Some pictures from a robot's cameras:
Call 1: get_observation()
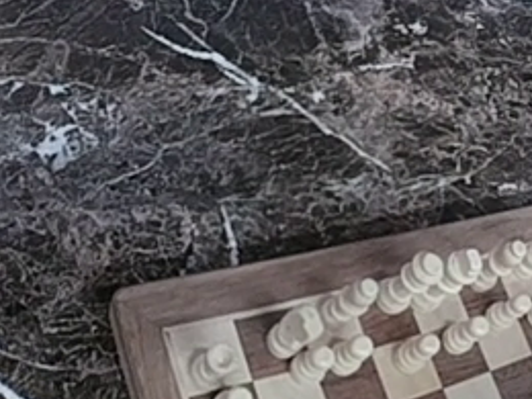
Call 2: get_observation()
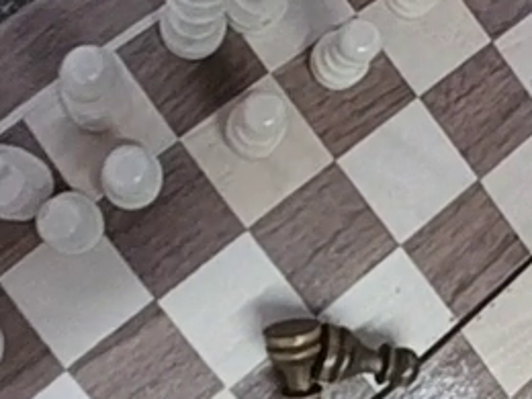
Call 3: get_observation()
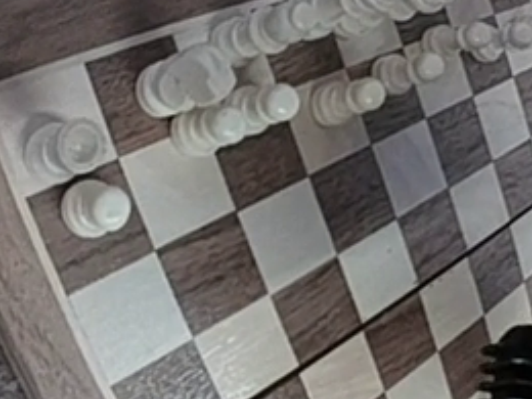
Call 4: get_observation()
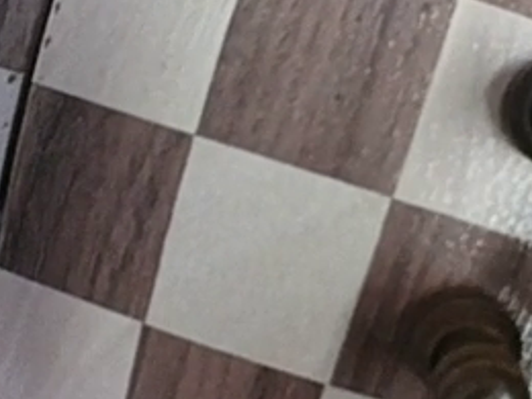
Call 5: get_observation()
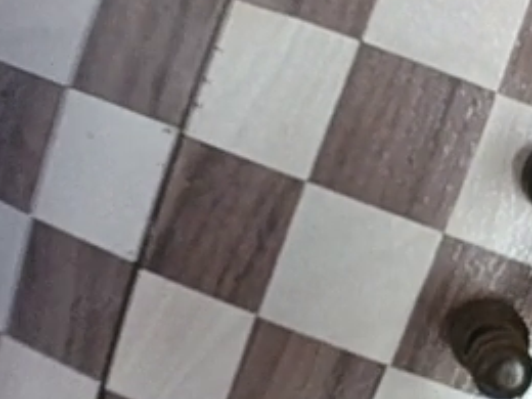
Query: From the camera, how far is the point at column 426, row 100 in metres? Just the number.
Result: 0.137
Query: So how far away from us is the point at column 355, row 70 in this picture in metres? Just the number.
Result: 0.139
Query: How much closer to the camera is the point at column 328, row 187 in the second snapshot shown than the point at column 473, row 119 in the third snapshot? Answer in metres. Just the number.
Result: 0.095
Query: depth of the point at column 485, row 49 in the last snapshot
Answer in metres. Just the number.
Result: 0.134
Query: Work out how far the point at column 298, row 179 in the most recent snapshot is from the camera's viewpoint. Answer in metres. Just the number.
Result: 0.144
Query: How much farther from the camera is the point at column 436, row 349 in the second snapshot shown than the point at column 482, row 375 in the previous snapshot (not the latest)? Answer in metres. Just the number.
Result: 0.116
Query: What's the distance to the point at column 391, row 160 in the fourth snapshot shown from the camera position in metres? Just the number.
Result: 0.098
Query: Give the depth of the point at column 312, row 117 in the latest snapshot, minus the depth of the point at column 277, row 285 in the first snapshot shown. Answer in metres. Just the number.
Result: -0.194
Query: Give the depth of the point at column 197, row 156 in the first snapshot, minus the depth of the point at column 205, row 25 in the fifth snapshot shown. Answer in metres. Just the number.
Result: 0.241
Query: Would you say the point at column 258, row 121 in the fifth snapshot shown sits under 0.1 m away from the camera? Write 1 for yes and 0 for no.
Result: 0
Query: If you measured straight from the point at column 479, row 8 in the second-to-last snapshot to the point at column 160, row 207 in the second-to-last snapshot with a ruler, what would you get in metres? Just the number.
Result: 0.055
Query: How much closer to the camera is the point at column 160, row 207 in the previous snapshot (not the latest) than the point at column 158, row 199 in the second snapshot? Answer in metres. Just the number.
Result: 0.079
